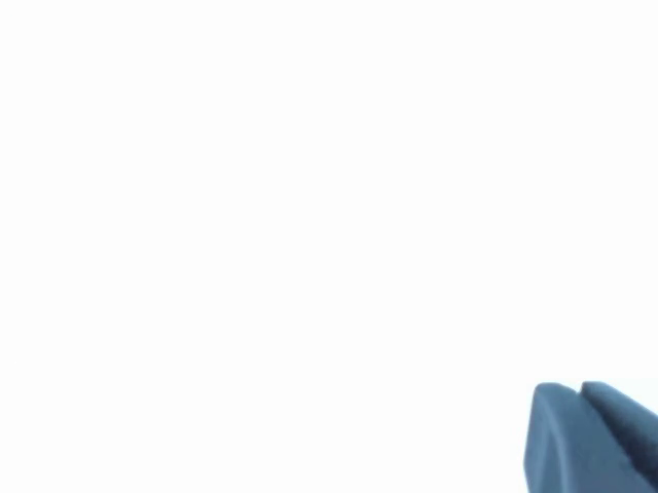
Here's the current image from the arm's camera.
<question>Depth estimate for point x=606, y=431, please. (Unit: centimeters) No need to be exact. Number only.</question>
<answer>10</answer>
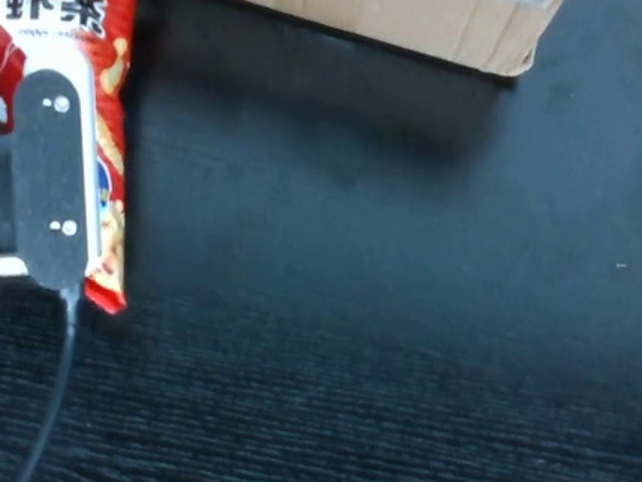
<question>Depth estimate for point x=24, y=6, please. (Unit: centimeters) No need to be exact. Number only.</question>
<answer>48</answer>
